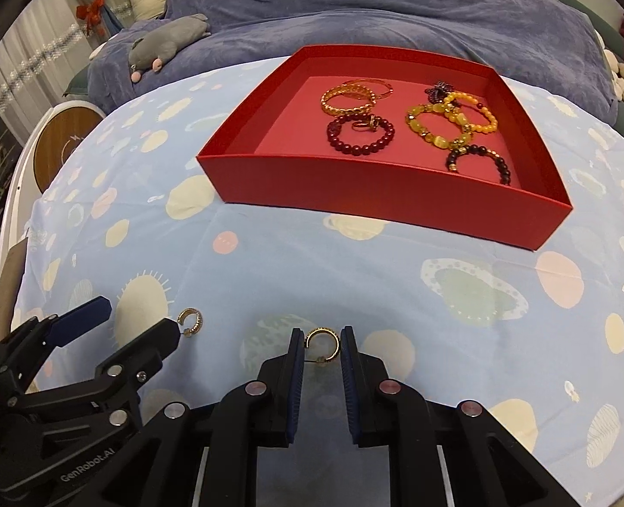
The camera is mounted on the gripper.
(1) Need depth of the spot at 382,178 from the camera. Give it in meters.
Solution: 0.139
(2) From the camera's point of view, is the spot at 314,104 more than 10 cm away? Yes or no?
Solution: yes
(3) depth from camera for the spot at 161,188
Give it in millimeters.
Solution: 234
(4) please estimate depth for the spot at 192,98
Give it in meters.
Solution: 0.352
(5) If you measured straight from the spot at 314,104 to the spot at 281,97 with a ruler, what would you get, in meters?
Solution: 0.037
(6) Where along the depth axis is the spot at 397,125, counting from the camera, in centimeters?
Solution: 22.5
